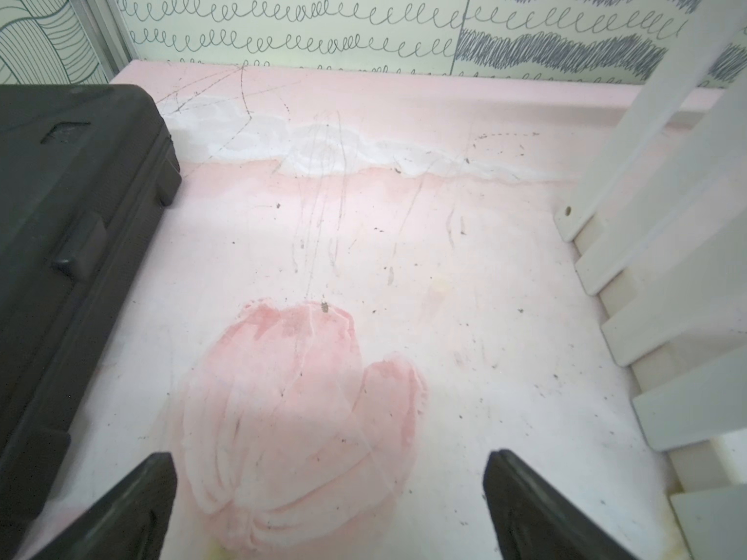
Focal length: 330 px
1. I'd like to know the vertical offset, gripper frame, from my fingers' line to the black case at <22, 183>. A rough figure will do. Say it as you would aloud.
Two inches up
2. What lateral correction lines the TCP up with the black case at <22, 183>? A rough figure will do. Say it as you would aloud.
Five inches left
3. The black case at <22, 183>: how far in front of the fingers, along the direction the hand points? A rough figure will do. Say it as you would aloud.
Three inches
